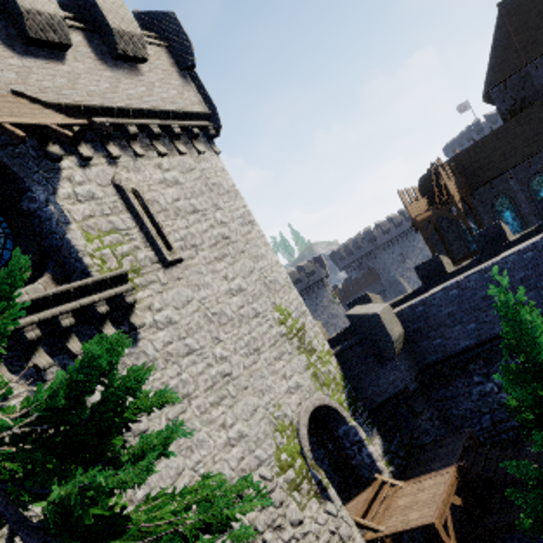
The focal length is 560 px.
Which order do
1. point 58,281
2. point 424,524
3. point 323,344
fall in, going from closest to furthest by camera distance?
point 58,281 < point 424,524 < point 323,344

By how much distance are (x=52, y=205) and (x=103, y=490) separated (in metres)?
9.57

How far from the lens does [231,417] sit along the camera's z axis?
574 inches

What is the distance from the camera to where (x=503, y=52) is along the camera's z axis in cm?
4460

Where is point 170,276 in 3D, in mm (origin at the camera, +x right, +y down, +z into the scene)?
(-2650, 292, 15658)

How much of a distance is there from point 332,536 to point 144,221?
10078 millimetres

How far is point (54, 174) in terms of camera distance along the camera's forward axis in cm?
1448

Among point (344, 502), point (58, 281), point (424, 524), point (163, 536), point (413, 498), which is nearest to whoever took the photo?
point (163, 536)

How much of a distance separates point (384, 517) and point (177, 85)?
15482mm

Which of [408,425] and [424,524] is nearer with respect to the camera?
[424,524]

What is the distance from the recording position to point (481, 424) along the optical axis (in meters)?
21.8

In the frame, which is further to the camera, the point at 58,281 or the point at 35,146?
the point at 35,146

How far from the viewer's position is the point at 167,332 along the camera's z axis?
47.5ft

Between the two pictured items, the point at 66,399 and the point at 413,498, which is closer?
the point at 66,399

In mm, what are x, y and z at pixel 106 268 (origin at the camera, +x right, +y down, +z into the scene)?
(-3886, 71, 14121)

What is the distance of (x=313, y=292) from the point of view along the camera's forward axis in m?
74.1

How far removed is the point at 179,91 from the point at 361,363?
1112 centimetres

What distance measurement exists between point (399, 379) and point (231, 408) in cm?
846

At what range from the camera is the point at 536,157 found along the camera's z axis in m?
41.3

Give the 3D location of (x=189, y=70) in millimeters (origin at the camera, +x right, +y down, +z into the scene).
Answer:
(-2612, -6542, 20955)

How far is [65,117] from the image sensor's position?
1427 cm

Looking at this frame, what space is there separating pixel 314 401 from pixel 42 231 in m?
9.09

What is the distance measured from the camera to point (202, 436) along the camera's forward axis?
13.5 meters
